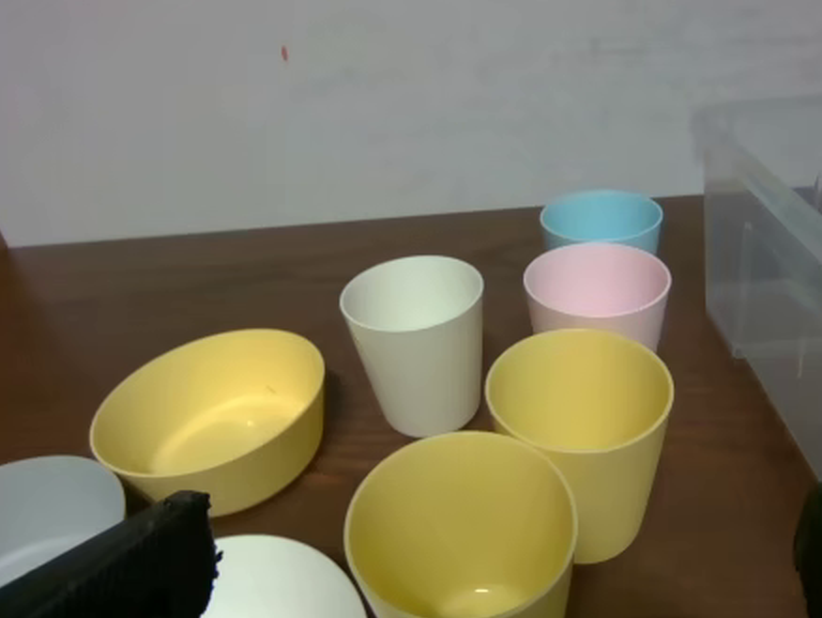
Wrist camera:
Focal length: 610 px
Prompt: For this image, determine the depth of the yellow cup at (577,389). Give it in m.
Response: ~0.29 m

Prompt: Should the end effector go left or right so it's aligned with the pink cup at (597,284)?
Response: Right

Prompt: Say the depth of the white bowl at (23,509). Give it in m.
Response: ~0.30 m

Prompt: Depth reading at the pink cup at (597,284) (m)?
Response: ~0.35 m

